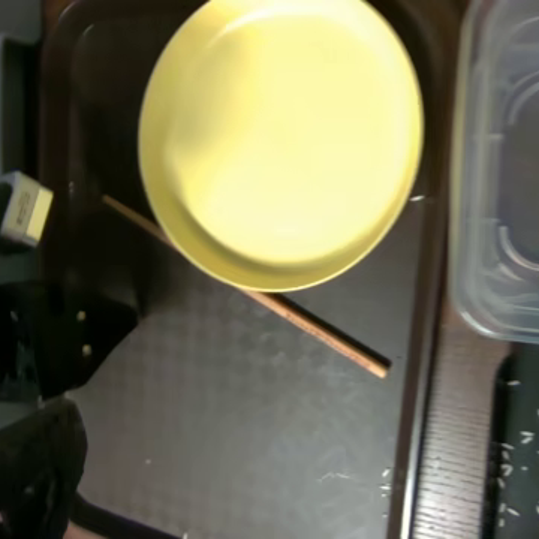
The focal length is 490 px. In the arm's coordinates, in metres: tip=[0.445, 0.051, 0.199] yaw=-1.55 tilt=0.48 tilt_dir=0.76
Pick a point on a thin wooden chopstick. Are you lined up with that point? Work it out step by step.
Thin wooden chopstick: at (270, 301)
Where the gripper would land: (432, 301)
Error right in the image: about -0.105 m
Error up in the image: about -0.006 m
Image right, in the arm's axes = (cos(yaw), sin(yaw)) = (cos(-1.55), sin(-1.55)) = (0.021, -1.000)
Image up, in the arm's axes = (-sin(yaw), cos(yaw)) = (1.000, 0.021)
Move = error right * image right + error up * image up = -0.105 * (0.021, -1.000) + (-0.006) * (1.000, 0.021) = (-0.008, 0.105) m
Goal = tip + move = (0.445, 0.051) + (-0.008, 0.105) = (0.437, 0.156) m
Length of the move = sqrt((-0.008)^2 + 0.105^2) = 0.105 m
Lined up (within 0.02 m)? 0.105 >= 0.02, so no
